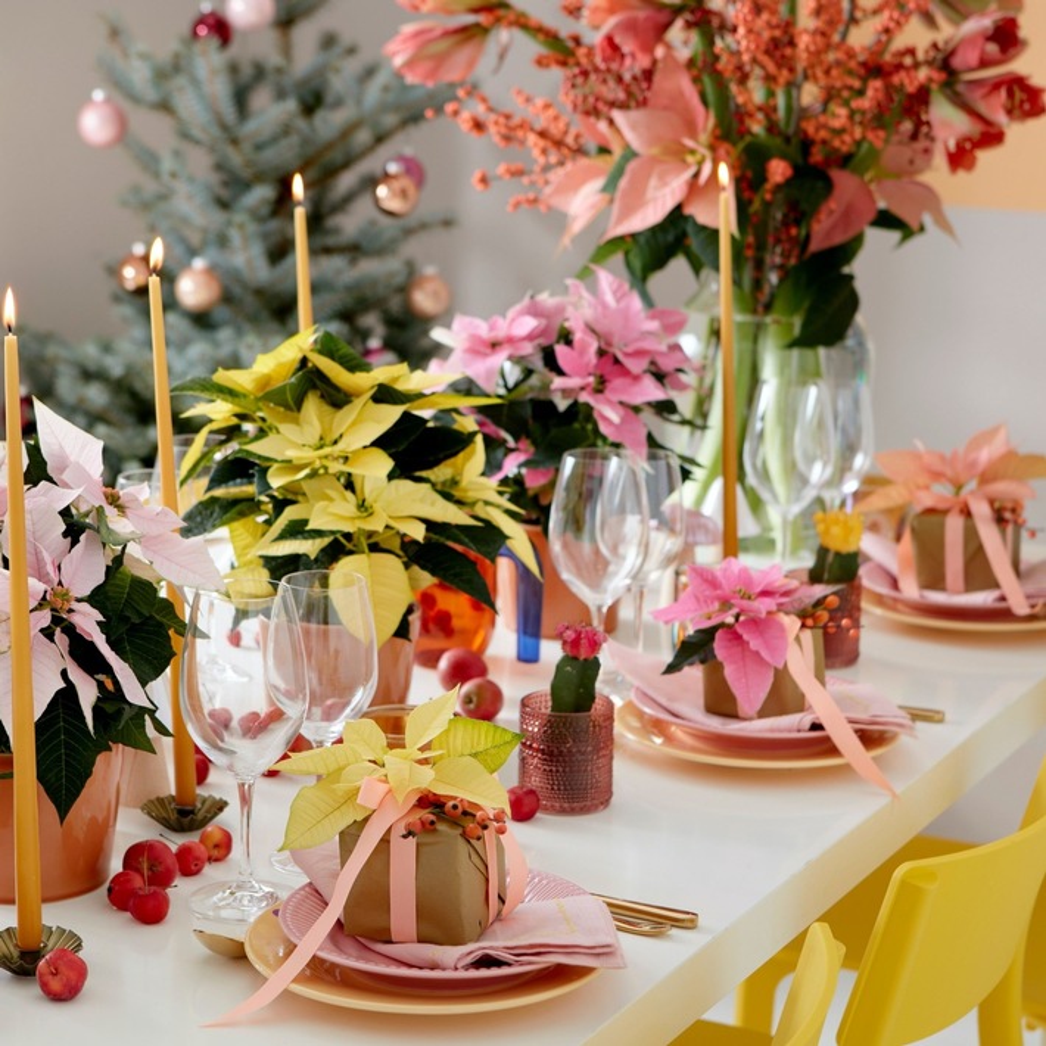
<question>Would a ruler show the wine glass at <243, 718> as wider than 10 centimetres?</question>
<answer>no</answer>
<question>Give me a length estimate for the taper candle at <171, 503>. [cm] No need to be exact. Don't use digits.</question>
<answer>forty-two centimetres</answer>
<question>From this vantage point, how far off is the yellow plate at <389, 998>? [cm] No need to be exact. Don't use digits.</question>
<answer>one hundred fifty-eight centimetres</answer>
<question>Actual length of the wine glass at <243, 718>, please. [cm] No need to be exact. Don't use digits.</question>
<answer>twenty-two centimetres</answer>
